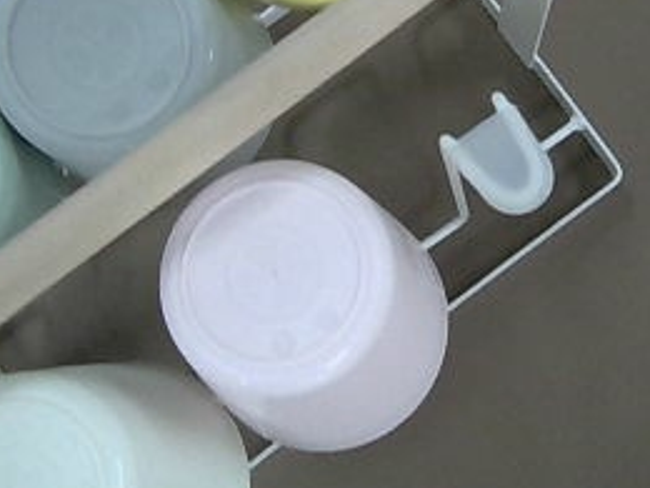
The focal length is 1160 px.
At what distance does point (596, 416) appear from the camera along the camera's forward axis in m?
0.426

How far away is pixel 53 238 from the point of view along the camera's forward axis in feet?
0.890

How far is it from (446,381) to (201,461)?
136mm

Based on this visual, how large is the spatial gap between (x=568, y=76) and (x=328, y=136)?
0.312 ft

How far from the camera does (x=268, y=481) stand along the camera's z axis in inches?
17.14

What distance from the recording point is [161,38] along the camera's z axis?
11.40 inches

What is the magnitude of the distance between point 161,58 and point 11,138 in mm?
43

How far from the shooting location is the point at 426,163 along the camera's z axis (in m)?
0.441

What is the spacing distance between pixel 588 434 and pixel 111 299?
7.25 inches

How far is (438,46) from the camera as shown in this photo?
1.456ft

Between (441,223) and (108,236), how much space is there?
18.8 centimetres

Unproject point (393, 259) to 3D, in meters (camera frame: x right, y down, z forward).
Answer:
(0.017, 0.004, 0.282)

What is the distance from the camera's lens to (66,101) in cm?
29.1

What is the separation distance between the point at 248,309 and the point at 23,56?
0.271 ft

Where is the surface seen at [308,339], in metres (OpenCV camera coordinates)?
(-0.004, 0.022, 0.278)

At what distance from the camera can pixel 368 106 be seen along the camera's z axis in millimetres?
445

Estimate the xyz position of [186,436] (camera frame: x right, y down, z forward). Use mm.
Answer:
(-36, 50, 317)

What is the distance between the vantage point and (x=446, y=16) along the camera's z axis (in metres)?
0.444
